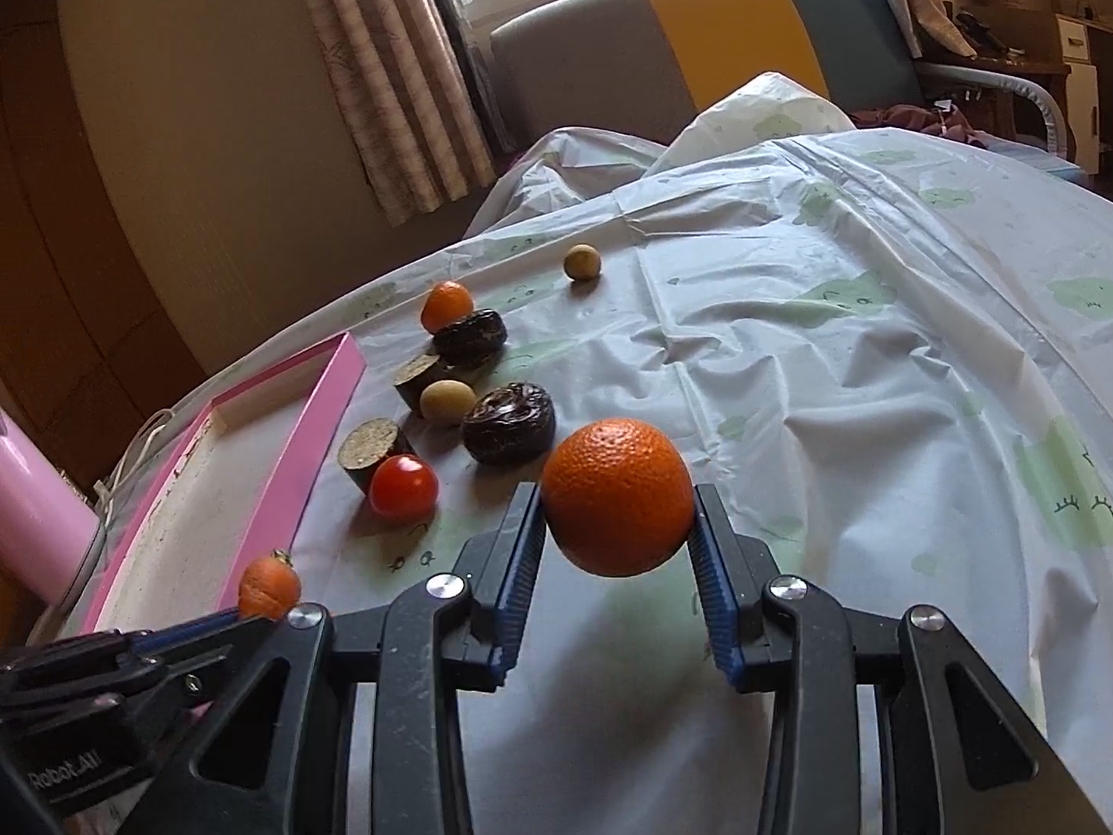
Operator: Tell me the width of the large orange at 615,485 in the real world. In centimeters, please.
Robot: around 3.4 centimeters
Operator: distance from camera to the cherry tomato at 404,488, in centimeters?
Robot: around 17.8 centimeters
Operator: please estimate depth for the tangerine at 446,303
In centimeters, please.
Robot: around 31.1 centimeters
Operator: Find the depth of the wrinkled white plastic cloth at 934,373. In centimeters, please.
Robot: around 15.7 centimeters
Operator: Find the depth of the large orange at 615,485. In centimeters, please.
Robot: around 9.9 centimeters
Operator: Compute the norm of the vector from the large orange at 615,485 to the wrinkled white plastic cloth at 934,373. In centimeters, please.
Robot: around 14.0 centimeters
